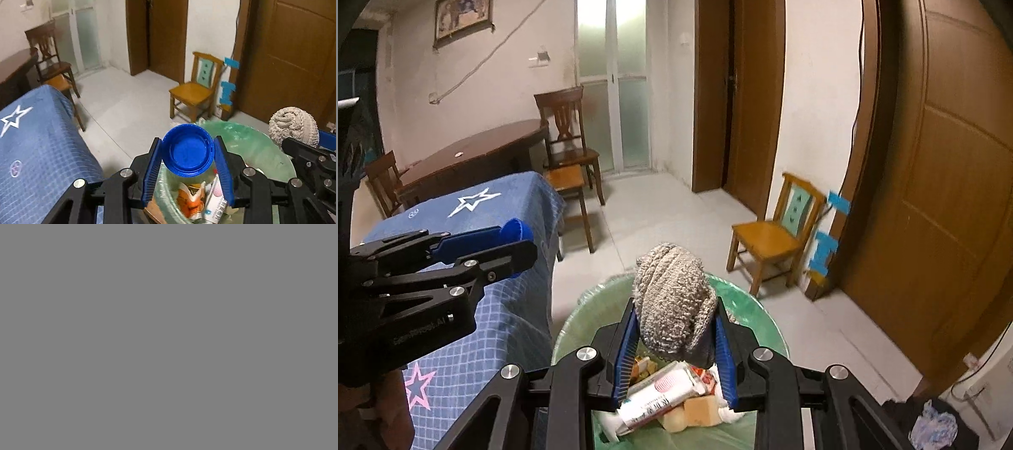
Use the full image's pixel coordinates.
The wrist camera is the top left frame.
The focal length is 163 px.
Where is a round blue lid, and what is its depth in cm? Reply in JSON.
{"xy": [187, 150], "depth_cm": 12.1}
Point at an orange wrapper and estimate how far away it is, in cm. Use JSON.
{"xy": [192, 200], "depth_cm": 27.1}
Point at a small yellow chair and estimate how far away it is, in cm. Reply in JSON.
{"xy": [198, 90], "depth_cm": 129.0}
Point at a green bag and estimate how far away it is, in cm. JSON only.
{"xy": [253, 148], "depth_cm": 33.8}
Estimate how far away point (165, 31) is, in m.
1.74
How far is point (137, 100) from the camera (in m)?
1.65
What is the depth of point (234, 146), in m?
0.36
